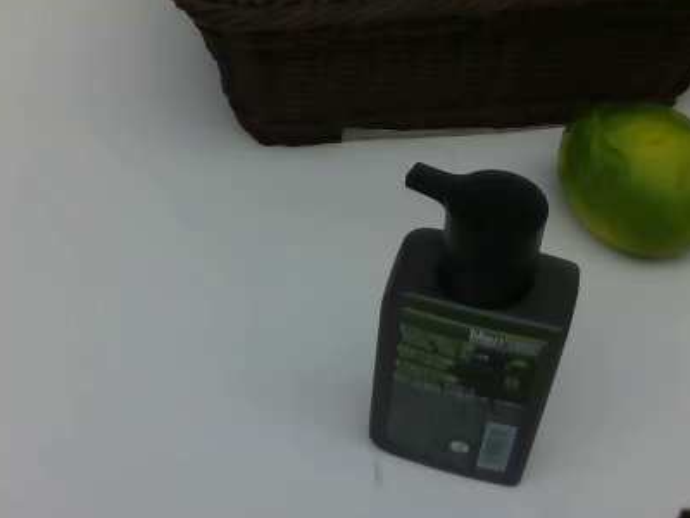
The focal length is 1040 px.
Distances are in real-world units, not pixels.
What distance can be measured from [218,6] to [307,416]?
18.0 centimetres

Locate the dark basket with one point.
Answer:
[459, 64]

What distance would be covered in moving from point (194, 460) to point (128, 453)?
27 millimetres

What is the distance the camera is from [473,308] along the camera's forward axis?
13.77 inches

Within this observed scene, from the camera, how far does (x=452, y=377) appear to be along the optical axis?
372mm

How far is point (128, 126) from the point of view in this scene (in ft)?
1.789

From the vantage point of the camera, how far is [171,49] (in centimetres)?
58.9

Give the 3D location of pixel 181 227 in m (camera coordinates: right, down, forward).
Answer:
(-0.078, -0.015, 0.500)

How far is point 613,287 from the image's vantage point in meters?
0.487

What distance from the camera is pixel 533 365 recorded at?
1.173ft

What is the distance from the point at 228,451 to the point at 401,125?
0.205 m

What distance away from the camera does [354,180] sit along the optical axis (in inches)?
20.76

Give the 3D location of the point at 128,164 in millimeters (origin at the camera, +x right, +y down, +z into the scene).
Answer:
(-109, -48, 527)

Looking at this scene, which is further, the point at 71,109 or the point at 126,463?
the point at 71,109

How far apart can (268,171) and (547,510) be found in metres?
0.219

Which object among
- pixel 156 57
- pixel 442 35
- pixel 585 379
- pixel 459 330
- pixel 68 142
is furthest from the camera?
pixel 156 57

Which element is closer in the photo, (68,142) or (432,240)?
(432,240)

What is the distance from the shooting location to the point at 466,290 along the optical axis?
34.6 centimetres
